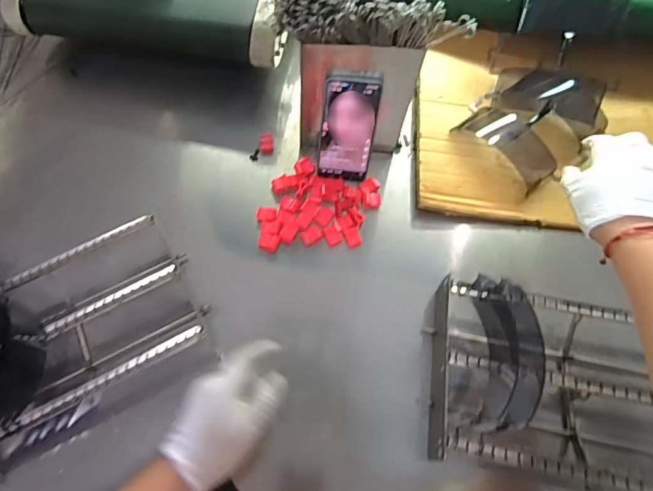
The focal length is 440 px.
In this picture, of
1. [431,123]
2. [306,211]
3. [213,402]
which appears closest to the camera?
[213,402]

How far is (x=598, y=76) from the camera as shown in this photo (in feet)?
2.457

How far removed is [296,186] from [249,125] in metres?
0.210

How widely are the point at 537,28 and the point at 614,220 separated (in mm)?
407

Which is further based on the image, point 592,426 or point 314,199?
point 314,199

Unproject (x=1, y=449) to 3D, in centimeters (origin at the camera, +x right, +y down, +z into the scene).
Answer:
(-40.3, 25.2, 50.4)

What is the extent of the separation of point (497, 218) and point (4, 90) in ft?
2.877

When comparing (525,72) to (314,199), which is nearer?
(314,199)

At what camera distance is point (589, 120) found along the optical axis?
2.308 ft

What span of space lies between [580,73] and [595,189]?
37.4 cm

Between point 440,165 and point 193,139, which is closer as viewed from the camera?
point 440,165

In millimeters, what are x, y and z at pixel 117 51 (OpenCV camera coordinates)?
(-360, -333, 690)

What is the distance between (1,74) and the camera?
0.749 m

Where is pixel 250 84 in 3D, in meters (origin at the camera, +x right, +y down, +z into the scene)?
(-0.140, -0.288, 0.756)

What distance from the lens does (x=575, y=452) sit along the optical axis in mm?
538

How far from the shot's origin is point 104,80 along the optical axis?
701 millimetres

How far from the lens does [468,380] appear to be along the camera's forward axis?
0.568 m

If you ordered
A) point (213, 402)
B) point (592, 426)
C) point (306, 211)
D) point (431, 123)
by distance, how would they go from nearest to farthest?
1. point (213, 402)
2. point (592, 426)
3. point (306, 211)
4. point (431, 123)

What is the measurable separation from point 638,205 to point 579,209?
4.8 centimetres

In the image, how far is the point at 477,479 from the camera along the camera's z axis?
0.653m

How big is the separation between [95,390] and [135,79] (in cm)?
50.3

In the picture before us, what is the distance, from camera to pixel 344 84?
572 millimetres

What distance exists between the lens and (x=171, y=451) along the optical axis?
0.381 m
